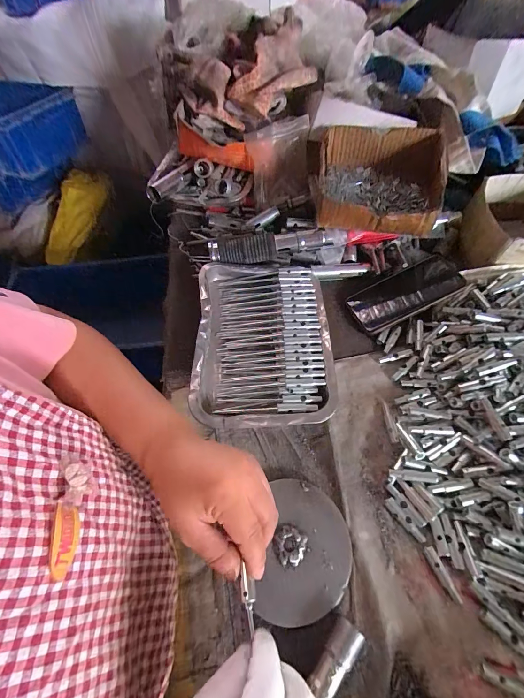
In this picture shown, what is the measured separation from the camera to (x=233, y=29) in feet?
1.879

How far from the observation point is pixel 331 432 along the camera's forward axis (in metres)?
0.390

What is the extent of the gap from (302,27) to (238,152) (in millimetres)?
266

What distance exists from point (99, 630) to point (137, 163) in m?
1.159

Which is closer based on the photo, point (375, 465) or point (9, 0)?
point (375, 465)

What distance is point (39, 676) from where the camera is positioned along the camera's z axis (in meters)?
0.162

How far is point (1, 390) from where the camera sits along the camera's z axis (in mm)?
196

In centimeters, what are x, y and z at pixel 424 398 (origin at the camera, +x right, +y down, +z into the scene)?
(21.4, 6.6, 41.6)

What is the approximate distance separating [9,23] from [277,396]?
117.6 centimetres

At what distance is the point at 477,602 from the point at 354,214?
47.2cm

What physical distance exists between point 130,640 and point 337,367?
0.350 metres

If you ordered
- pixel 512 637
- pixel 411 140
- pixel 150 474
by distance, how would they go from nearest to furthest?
pixel 150 474 < pixel 512 637 < pixel 411 140

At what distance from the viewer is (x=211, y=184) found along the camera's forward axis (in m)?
0.532

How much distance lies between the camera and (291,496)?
356mm

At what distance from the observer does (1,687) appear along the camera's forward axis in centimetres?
15.1

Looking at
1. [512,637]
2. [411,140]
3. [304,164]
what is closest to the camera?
[512,637]

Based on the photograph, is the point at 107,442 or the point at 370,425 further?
the point at 370,425

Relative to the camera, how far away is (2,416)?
19.6 cm

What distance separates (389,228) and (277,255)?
0.170 m

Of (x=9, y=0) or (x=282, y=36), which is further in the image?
(x=9, y=0)

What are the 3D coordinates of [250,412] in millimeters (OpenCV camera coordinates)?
(-15, 78, 388)

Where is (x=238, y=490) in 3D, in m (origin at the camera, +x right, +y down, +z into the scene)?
(-0.017, 0.104, 0.232)

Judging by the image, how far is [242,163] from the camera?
539mm
